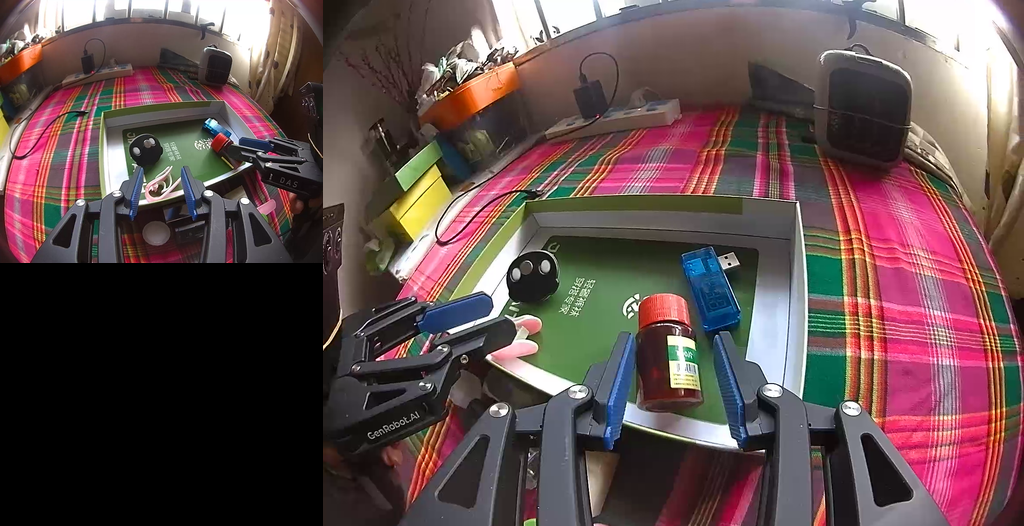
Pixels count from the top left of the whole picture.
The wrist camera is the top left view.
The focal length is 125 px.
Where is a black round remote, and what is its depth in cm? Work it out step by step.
Position in the image: (146, 149)
Edges: (135, 137), (156, 162)
Size in the image = √((156 − 135)² + (162 − 137)²) = 33 px
Physical size ≈ 4.2 cm
Distance from the camera = focal length × physical size ÷ size in the image = 125 × 4.2 ÷ 33 = 15.9 cm
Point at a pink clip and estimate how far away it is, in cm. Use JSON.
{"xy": [159, 186], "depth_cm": 13.3}
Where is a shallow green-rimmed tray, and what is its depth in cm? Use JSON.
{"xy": [103, 153], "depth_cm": 14.1}
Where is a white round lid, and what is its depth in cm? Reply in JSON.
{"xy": [156, 233], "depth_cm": 9.5}
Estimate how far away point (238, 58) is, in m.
0.48
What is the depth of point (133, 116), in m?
0.20
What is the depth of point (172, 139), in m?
0.20
